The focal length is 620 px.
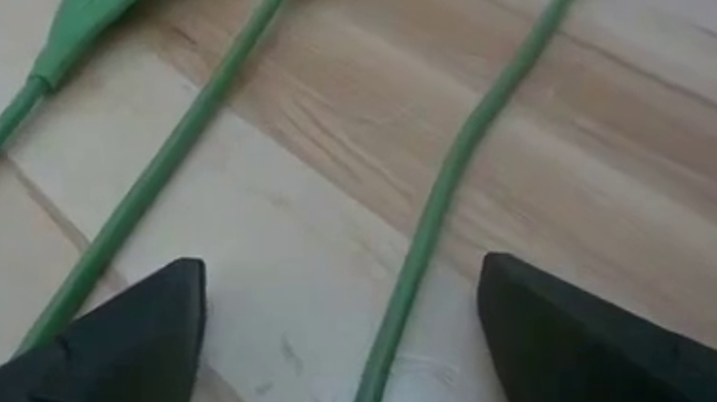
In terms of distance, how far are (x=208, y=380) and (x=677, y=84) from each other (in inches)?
4.49

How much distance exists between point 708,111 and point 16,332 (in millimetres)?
136

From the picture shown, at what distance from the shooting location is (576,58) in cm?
13.6

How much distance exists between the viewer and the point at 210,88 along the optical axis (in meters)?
0.12

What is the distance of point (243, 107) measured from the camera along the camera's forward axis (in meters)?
0.12

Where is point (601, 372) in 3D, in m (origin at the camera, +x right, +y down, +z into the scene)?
(0.028, 0.020, 0.077)

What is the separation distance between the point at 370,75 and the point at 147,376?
7.7cm

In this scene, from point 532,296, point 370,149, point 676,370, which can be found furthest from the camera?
point 370,149

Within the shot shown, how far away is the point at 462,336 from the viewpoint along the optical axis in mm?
98

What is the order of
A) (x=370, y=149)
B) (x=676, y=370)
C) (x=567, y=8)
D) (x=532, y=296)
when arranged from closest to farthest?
(x=676, y=370) → (x=532, y=296) → (x=370, y=149) → (x=567, y=8)

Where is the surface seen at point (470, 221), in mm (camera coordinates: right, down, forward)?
(19, 3, 109)

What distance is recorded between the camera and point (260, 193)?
10.8 cm

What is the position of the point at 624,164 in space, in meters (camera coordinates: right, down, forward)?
(0.050, -0.007, 0.124)

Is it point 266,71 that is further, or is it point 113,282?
point 266,71

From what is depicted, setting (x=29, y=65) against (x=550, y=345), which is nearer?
(x=550, y=345)

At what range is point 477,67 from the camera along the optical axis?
5.08 inches

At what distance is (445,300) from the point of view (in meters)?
0.10

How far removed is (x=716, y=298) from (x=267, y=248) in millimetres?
74

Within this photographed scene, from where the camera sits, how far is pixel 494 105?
0.12 metres

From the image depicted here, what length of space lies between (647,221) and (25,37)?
128 mm

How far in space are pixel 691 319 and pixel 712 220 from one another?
0.02 metres

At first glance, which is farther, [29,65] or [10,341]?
[29,65]

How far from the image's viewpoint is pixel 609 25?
14.7cm
